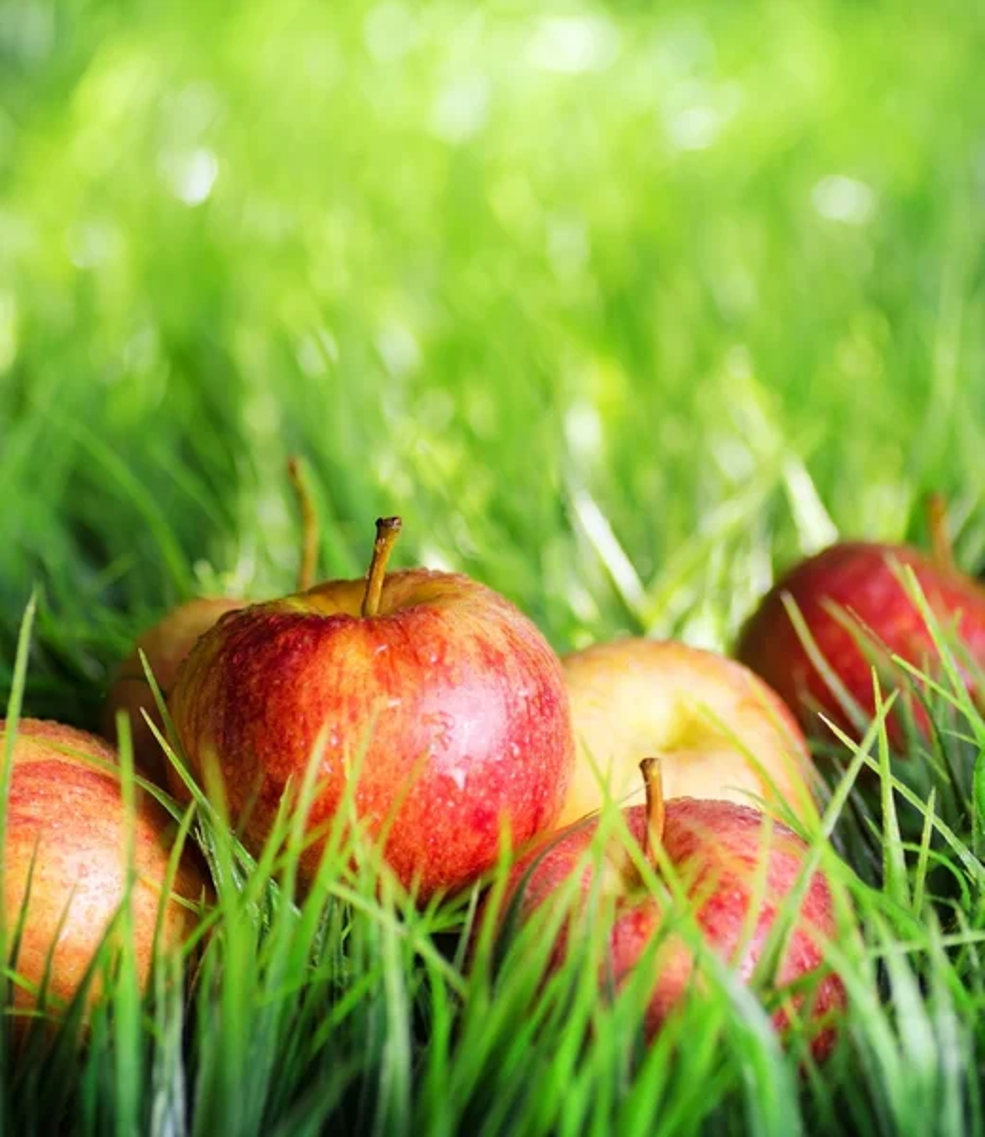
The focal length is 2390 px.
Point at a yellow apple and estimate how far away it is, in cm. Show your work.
Pixel: (679, 728)
Edge pixels: (571, 702), (809, 758)
Apparent size = √((809 − 571)² + (758 − 702)²) = 244 px
True size ≈ 5.1 cm
Depth = focal length × true size / apparent size = 2390 × 5.1 / 244 = 50.0 cm
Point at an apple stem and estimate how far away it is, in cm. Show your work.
Pixel: (305, 522)
Edge pixels: (296, 455), (311, 586)
Apparent size = √((311 − 296)² + (586 − 455)²) = 132 px
True size ≈ 2.9 cm
Depth = focal length × true size / apparent size = 2390 × 2.9 / 132 = 52.5 cm
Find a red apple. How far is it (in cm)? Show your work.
Pixel: (383, 717)
Edge pixels: (179, 679), (573, 751)
Apparent size = √((573 − 179)² + (751 − 679)²) = 401 px
True size ≈ 7.4 cm
Depth = focal length × true size / apparent size = 2390 × 7.4 / 401 = 44.1 cm
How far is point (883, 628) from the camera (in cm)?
54.7
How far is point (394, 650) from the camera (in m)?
0.442
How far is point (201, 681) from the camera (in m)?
0.451
